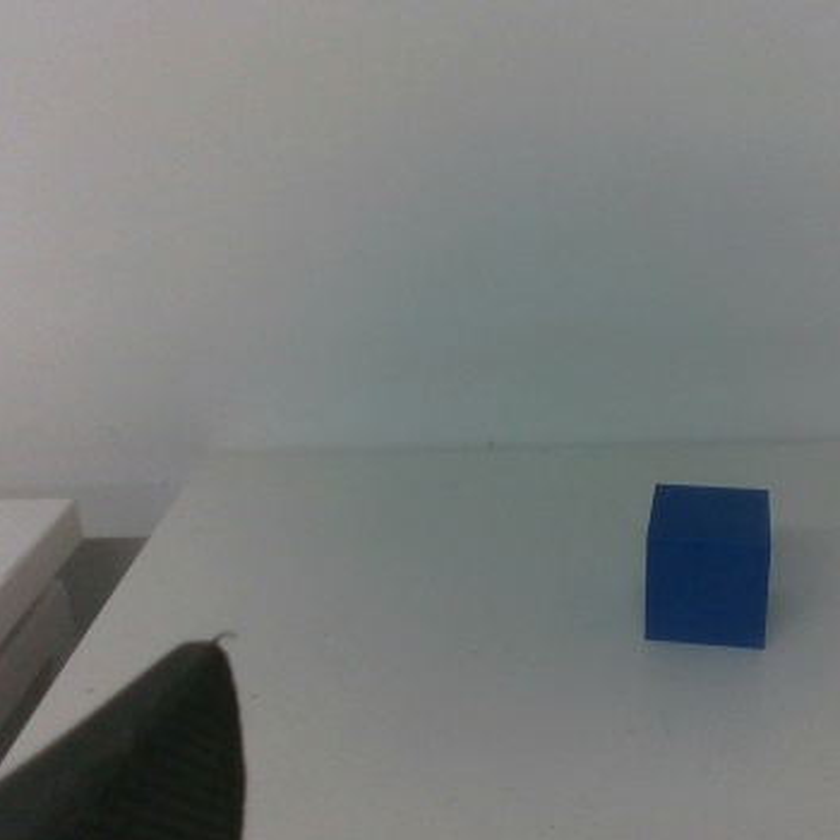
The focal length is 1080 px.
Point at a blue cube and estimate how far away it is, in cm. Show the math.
Location: (704, 565)
Edges: (708, 488), (708, 644)
Apparent size = 644 - 488 = 156 px
Real size: about 6.8 cm
Distance from the camera = focal length * real size / apparent size = 1080 * 6.8 / 156 = 47.1 cm
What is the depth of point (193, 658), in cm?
10.9
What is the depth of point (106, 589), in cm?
60.3
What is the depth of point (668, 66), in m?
0.556
